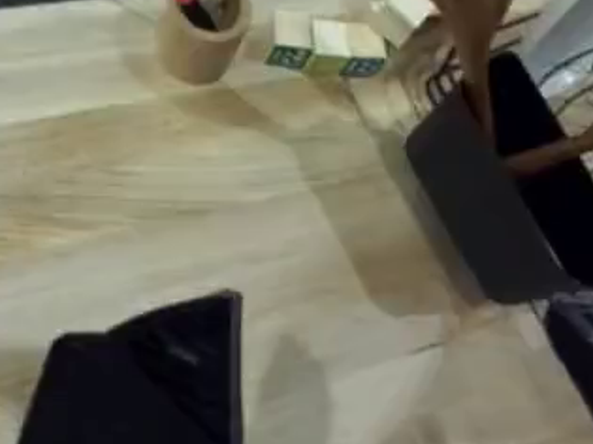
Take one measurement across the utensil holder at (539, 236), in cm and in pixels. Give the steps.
True size ≈ 14.0 cm
Edge pixels: (452, 95), (571, 291)
Size in pixels = √((571 - 452)² + (291 - 95)²) = 229 px
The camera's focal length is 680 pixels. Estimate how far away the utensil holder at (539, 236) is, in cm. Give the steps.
Distance from the camera = focal length · true size / size in pixels = 680 · 14.0 / 229 = 41.6 cm
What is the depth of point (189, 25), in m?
0.461
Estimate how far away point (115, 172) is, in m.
0.479
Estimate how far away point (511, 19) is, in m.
0.616
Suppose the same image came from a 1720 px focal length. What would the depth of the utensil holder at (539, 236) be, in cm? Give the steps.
Distance from the camera = focal length · true size / size in pixels = 1720 · 14.0 / 229 = 105.2 cm
